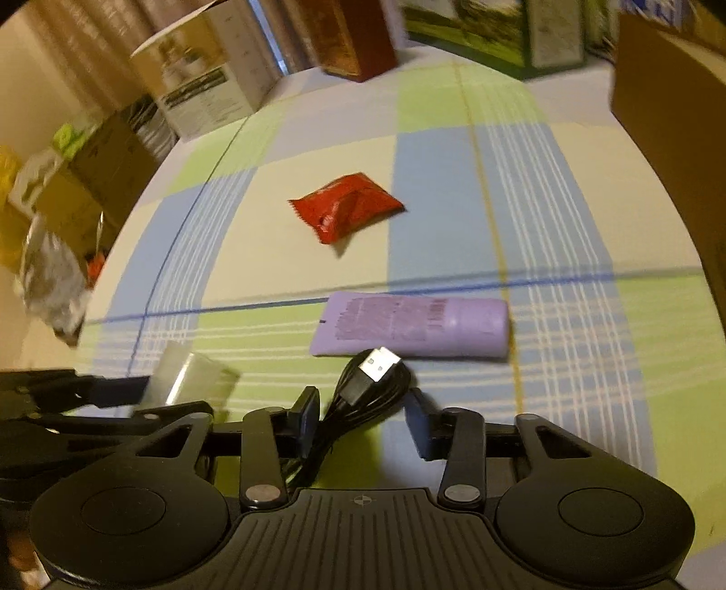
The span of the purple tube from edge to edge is 3.2 cm.
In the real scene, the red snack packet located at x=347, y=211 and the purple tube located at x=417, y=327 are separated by 9.8 cm, point to point.
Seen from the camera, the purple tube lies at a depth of 16.4 cm.
